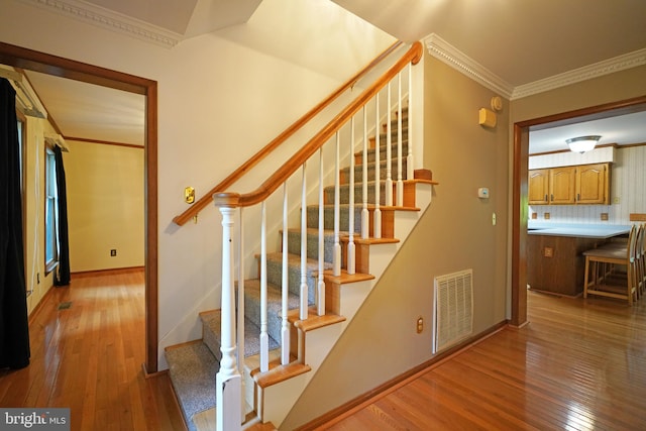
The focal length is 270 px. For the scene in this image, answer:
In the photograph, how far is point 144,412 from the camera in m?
1.58

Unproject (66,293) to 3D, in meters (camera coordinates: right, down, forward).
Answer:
(-3.66, 1.11, 3.91)

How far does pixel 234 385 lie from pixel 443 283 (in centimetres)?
171

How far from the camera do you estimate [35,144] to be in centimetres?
324

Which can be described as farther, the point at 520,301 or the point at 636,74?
the point at 520,301

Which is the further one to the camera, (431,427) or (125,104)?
(125,104)

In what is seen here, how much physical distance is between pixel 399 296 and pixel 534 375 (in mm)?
1224

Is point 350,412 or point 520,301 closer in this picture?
point 350,412

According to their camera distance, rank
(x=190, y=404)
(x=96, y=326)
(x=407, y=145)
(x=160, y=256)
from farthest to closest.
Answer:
(x=96, y=326) > (x=407, y=145) > (x=160, y=256) > (x=190, y=404)

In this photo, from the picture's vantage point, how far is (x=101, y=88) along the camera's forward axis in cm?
289

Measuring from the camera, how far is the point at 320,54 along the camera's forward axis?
8.91ft

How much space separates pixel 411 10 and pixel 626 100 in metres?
2.07

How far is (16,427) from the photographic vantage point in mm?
1453

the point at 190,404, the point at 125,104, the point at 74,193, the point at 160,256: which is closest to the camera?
the point at 190,404

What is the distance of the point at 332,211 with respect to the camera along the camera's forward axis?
2.29 meters

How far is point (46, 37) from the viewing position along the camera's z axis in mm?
1555

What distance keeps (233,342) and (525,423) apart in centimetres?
172

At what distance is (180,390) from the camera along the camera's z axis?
1547mm

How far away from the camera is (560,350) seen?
239 centimetres

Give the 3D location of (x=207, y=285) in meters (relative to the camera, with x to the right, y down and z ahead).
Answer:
(-0.89, 0.54, 2.11)

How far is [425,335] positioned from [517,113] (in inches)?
97.2

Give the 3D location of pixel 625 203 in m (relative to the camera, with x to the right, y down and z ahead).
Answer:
(5.72, -0.23, 5.19)

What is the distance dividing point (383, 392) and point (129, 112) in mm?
4300
